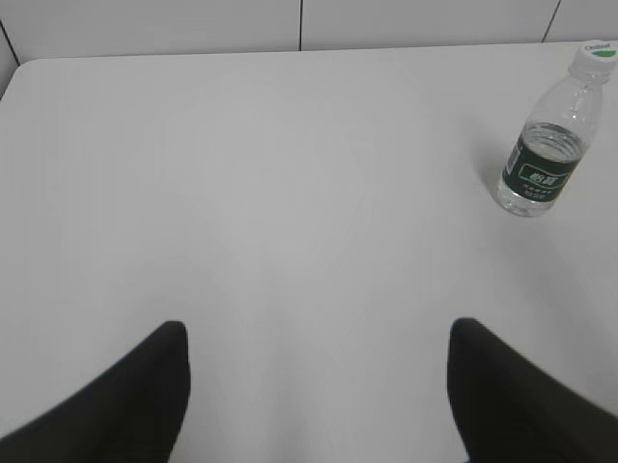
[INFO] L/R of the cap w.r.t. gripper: Right.
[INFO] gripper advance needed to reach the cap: 0.328 m.
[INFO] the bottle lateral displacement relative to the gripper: Right: 0.215 m.
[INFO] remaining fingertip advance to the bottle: 0.336 m.
